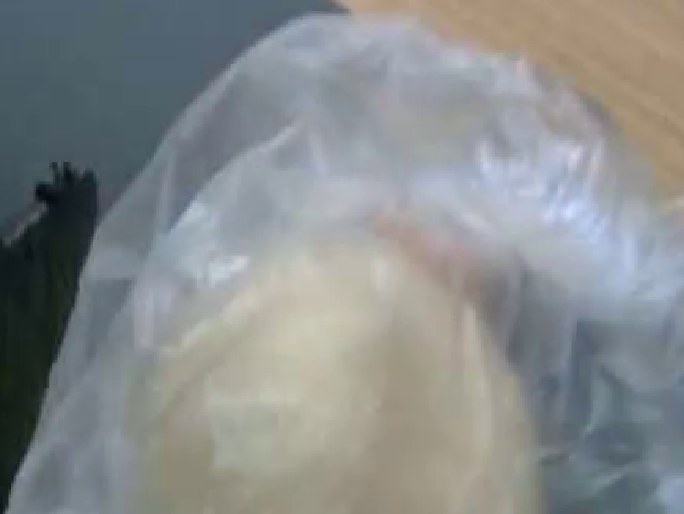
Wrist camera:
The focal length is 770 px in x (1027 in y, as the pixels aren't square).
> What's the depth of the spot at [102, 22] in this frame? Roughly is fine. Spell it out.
Twenty-two centimetres.
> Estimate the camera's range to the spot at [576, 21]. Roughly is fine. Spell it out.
Twenty-four centimetres.
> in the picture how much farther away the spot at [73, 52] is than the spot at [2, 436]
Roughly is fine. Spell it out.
Twelve centimetres.
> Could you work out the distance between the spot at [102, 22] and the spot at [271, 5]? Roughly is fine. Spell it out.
Five centimetres.
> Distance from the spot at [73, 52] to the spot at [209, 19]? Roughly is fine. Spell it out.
Four centimetres.
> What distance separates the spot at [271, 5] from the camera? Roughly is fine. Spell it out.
Twenty-three centimetres.
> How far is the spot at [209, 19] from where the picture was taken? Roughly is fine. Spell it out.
Twenty-three centimetres.
